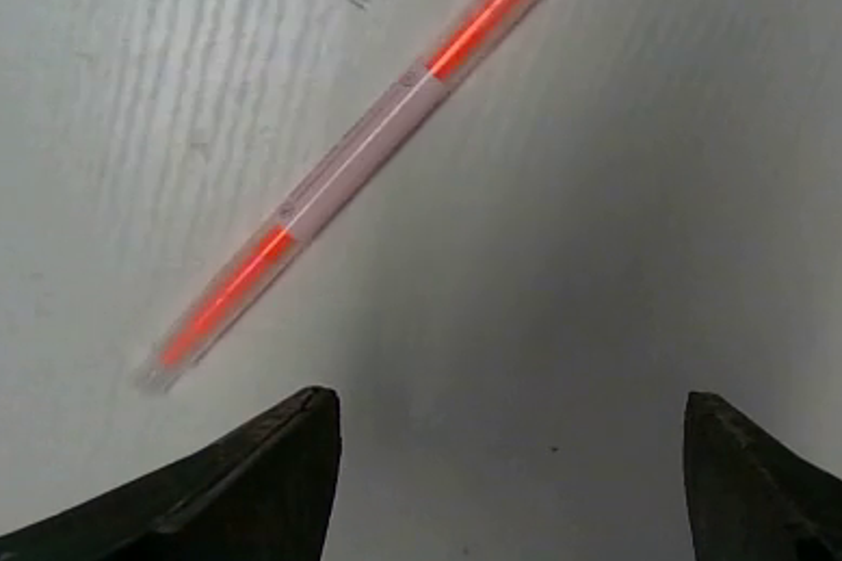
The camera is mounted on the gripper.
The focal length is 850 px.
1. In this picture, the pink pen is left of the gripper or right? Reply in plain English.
Looks like left.
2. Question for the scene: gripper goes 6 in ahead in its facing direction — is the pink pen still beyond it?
no
